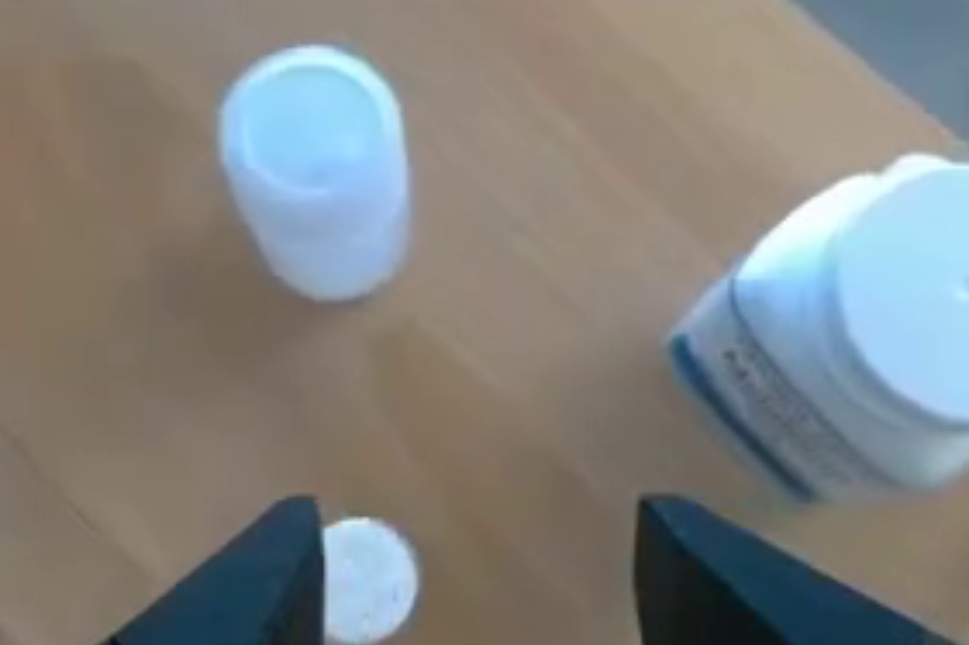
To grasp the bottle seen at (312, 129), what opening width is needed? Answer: 3.1 centimetres
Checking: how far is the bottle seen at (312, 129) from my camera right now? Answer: 18.9 centimetres
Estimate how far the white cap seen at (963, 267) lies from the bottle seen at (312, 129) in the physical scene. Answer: 10.3 centimetres
